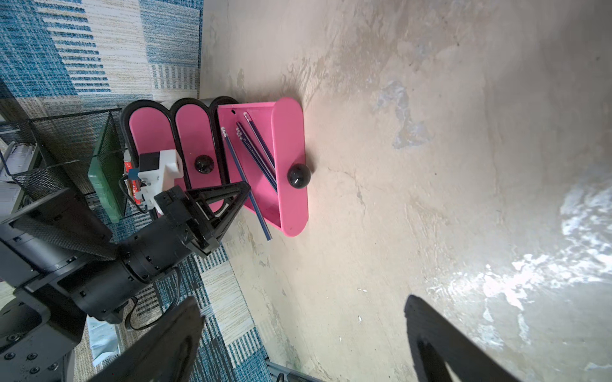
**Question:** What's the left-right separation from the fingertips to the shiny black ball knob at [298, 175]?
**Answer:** 0.7 centimeters left

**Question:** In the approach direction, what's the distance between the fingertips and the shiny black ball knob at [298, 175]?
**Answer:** 18.6 centimeters

